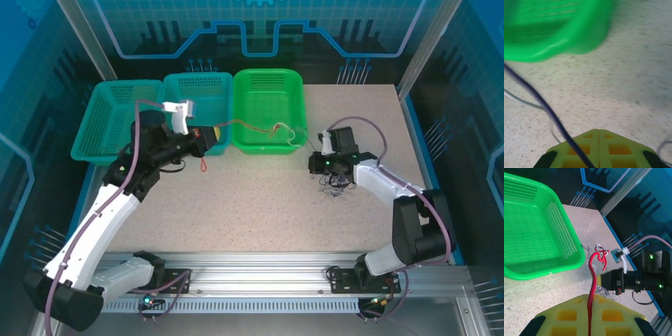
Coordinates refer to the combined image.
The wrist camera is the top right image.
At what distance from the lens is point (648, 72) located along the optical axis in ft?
0.51

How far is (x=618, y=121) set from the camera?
0.544 ft

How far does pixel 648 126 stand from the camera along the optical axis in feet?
0.49

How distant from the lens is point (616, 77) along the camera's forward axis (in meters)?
0.17

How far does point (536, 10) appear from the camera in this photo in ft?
0.81

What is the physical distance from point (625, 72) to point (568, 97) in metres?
0.09

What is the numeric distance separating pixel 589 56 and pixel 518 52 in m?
0.10

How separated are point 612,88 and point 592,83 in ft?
0.09

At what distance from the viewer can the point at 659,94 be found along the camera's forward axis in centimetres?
14.9

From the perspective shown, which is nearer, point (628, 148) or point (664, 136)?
point (628, 148)

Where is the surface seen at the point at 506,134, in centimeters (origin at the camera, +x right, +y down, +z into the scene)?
(-14.5, 9.0, 25.1)

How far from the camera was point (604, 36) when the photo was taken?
18.4cm

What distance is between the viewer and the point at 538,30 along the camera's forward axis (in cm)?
23.8

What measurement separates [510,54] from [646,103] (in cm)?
14.4

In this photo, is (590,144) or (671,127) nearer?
(590,144)

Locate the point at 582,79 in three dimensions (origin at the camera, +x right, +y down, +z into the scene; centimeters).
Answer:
(-0.7, -0.6, 19.5)

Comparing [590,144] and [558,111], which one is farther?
[558,111]

